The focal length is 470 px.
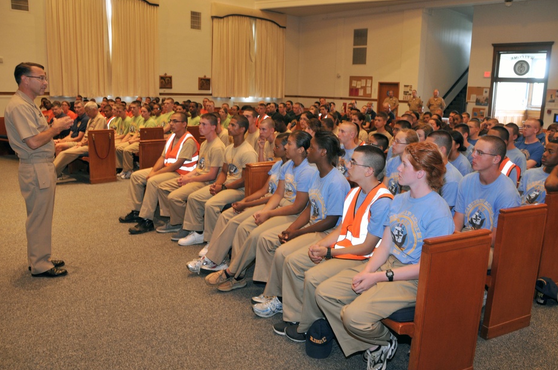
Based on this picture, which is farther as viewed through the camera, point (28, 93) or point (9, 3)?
point (9, 3)

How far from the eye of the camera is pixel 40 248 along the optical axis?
153 inches

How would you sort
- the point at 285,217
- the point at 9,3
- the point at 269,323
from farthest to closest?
the point at 9,3 → the point at 285,217 → the point at 269,323

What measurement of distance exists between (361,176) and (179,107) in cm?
723

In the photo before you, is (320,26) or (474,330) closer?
(474,330)

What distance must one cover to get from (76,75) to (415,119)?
10.0 meters

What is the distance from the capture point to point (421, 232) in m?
2.53

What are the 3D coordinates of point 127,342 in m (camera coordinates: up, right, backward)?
(-0.99, -0.95, -2.96)

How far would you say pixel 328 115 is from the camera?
28.9 ft

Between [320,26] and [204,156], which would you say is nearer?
[204,156]

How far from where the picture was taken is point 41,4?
12.7m

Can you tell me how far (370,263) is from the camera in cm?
266

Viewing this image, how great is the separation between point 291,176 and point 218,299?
116 centimetres

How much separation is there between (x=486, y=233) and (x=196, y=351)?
1.82 metres

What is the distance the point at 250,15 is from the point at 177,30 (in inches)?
113

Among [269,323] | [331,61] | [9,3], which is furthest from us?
[331,61]

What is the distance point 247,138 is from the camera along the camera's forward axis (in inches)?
265

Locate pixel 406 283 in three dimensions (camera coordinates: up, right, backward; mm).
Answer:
(-540, 701, -2573)

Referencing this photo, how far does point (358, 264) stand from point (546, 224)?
69.5 inches

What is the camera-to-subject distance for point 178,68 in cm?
1564

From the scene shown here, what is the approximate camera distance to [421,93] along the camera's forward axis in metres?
15.2

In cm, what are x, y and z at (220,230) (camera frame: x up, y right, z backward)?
(-41, -52, -424)

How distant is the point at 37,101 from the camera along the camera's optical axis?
13.2m
